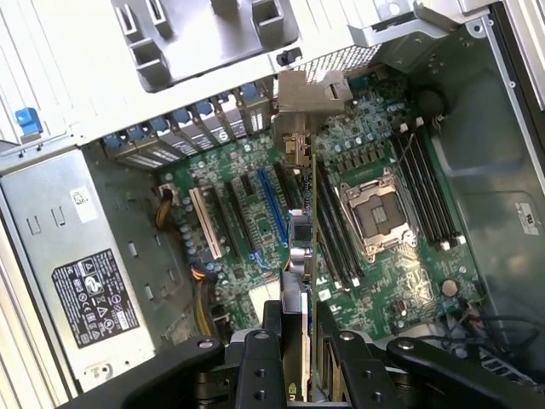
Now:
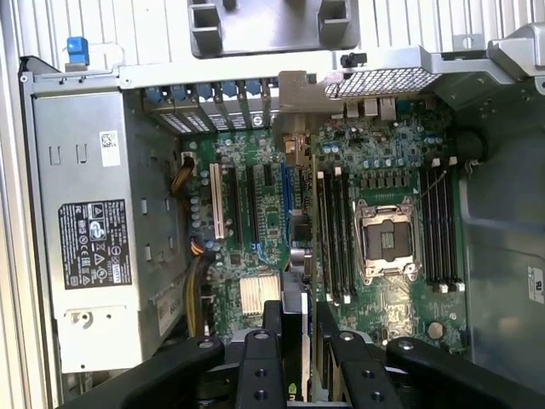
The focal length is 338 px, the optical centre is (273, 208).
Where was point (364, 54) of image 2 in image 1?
[298, 48]
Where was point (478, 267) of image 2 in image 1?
[472, 216]
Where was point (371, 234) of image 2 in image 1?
[362, 213]
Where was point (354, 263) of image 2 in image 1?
[353, 245]
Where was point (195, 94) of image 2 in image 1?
[152, 130]
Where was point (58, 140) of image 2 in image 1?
[33, 210]
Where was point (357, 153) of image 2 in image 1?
[326, 140]
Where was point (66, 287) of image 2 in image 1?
[79, 346]
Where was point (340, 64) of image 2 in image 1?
[277, 64]
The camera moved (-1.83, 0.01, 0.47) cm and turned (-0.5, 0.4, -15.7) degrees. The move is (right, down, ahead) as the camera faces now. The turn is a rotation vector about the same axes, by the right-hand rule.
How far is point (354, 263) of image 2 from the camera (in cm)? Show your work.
In image 1: (353, 245)
Lens distortion: small
Without the rotation = (353, 245) rotated by (0.5, -0.4, 15.7) degrees = (338, 262)
Parallax in x = 338 - 354 = -16 px
Pixels from centre = 338 - 273 = 65 px
Depth = (focal length × move right - pixels from centre × move ahead) / parallax = (338 × (-1.83) - 65 × 0.47) / (-16) = (-618.54 - 30.55) / (-16) = -649.09 / (-16) = 40.6 cm
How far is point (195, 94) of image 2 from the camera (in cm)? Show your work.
In image 1: (152, 130)
Lens distortion: small
Without the rotation = (152, 130) rotated by (0.5, -0.4, 15.7) degrees = (175, 96)
Parallax in x = 175 - 195 = -20 px
Pixels from centre = 175 - 273 = -98 px
Depth = (focal length × move right - pixels from centre × move ahead) / parallax = (338 × (-1.83) - (-98) × 0.47) / (-20) = (-618.54 - (-46.06)) / (-20) = -572.48 / (-20) = 28.6 cm
